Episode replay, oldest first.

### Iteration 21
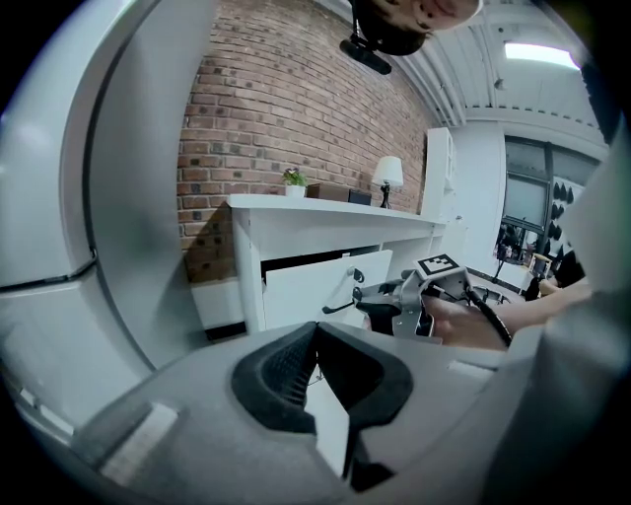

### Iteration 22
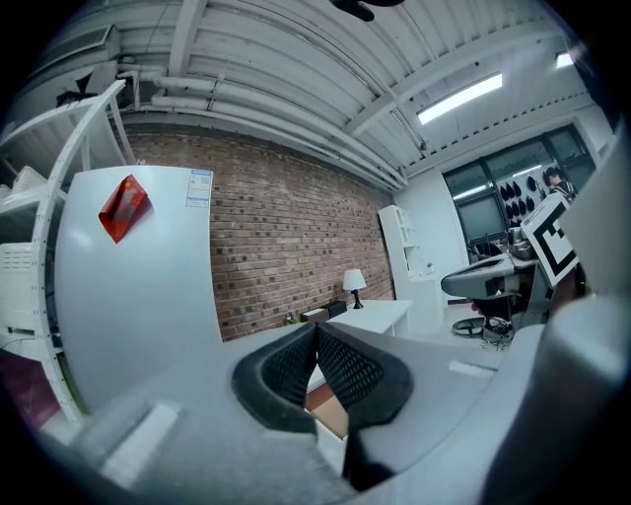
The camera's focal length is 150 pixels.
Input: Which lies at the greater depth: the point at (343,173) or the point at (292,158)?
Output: the point at (343,173)
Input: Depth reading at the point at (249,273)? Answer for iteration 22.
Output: 1003 millimeters
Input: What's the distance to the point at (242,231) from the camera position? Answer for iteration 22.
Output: 1026 millimeters
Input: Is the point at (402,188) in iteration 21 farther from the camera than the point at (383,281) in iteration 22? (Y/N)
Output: N
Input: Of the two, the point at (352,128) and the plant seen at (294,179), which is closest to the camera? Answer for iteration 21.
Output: the plant seen at (294,179)
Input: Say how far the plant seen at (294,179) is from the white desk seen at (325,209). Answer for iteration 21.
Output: 505 millimeters
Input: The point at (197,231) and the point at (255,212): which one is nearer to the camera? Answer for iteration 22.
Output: the point at (197,231)
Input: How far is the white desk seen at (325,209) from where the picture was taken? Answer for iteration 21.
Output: 178 millimeters
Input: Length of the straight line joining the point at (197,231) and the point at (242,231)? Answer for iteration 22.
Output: 708 millimeters
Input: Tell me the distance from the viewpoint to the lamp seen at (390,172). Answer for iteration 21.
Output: 840 millimeters
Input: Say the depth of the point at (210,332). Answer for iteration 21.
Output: 672 millimeters
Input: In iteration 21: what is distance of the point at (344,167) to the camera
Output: 909 millimeters
